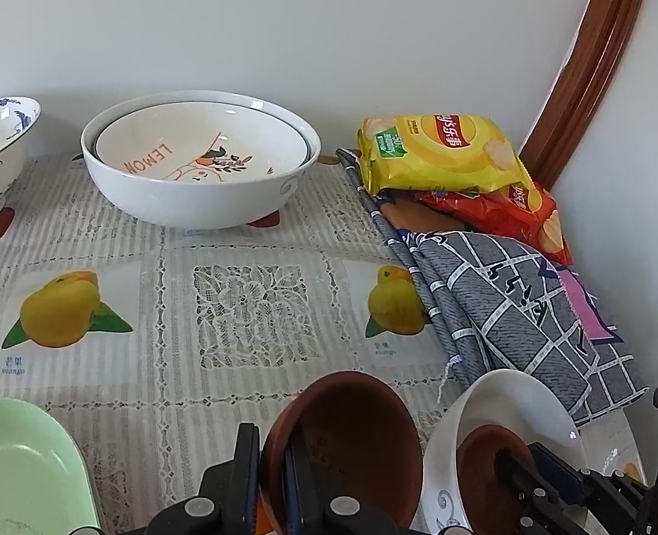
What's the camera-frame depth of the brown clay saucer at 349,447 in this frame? 5.0 in
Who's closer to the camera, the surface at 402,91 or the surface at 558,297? The surface at 558,297
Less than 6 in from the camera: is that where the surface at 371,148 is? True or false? False
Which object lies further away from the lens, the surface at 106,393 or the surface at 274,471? The surface at 106,393
